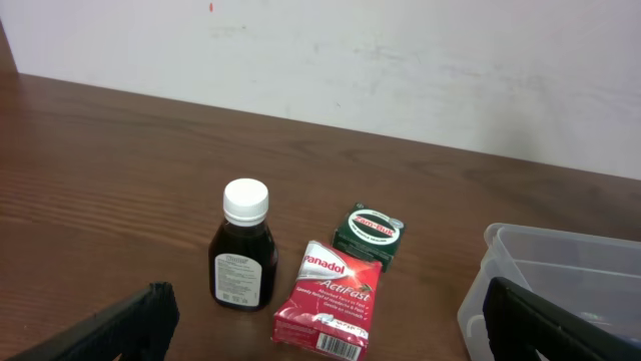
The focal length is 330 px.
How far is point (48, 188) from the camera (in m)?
0.352
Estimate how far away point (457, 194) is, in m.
0.484
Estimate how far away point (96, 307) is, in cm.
24.9
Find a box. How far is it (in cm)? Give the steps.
Location: (368, 234)
Opposite edges: (342, 222), (397, 249)
Size in pixels = sqrt((397 - 342)^2 + (249 - 222)^2) = 61 px
True size ≈ 6.1 cm
Distance from the camera = focal length * true size / size in pixels = 330 * 6.1 / 61 = 33.0 cm
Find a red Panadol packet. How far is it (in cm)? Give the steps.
Location: (324, 316)
Opposite edges: (294, 290), (372, 312)
Size in pixels = sqrt((372 - 294)^2 + (312 - 290)^2) = 81 px
True size ≈ 6.1 cm
Distance from the camera = focal length * true size / size in pixels = 330 * 6.1 / 81 = 24.9 cm
